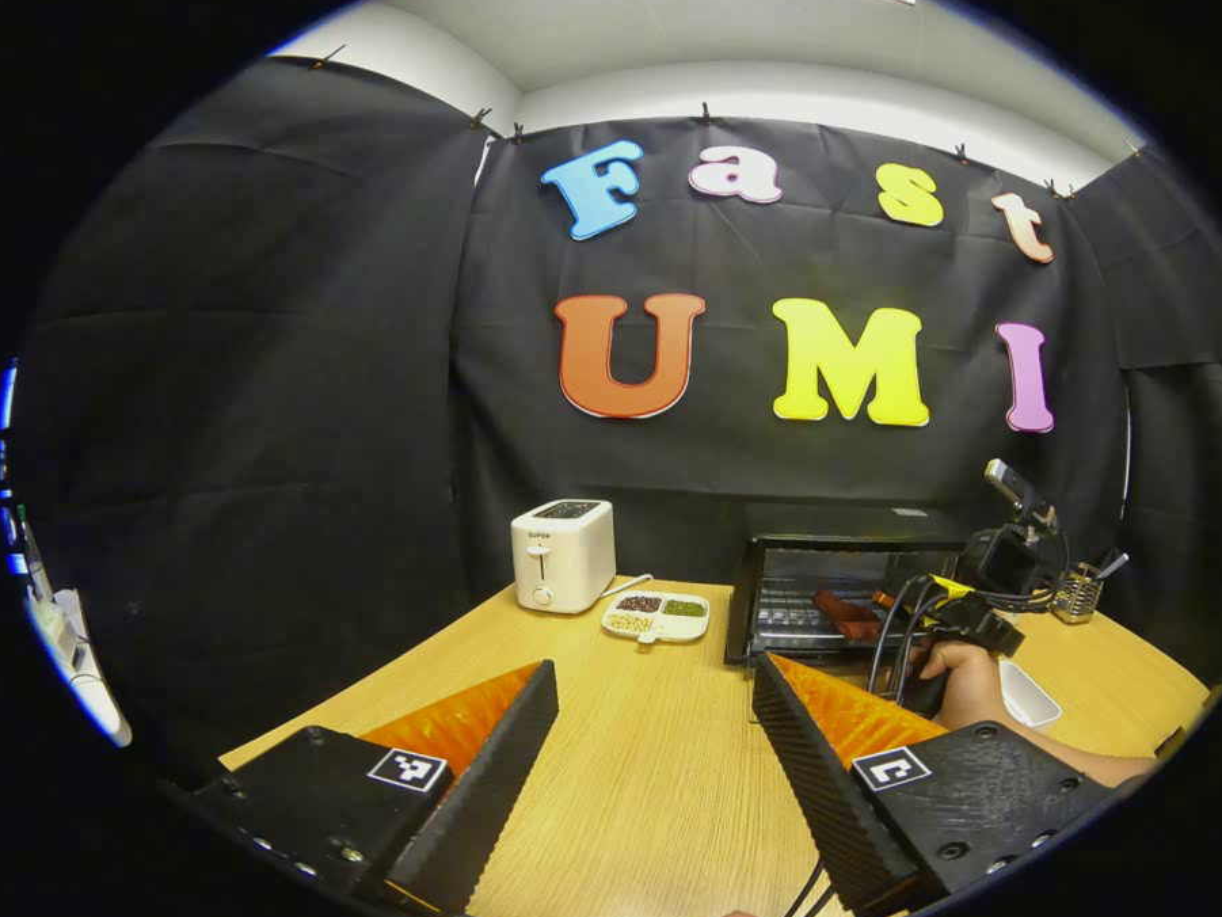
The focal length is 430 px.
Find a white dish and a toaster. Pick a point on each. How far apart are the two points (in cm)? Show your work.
White dish: pixel (650, 624), depth ≈ 56.8 cm
Toaster: pixel (560, 536), depth ≈ 60.7 cm
Offset across the image ≈ 18.7 cm
Depth offset = 60.7 - 56.8 = 3.9 cm
Total distance = √(offset across the image² + depth offset²) = √(18.7² + 3.9²) = 19.1 cm
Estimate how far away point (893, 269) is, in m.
0.775
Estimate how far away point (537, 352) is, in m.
0.869
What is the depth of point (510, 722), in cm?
9.5
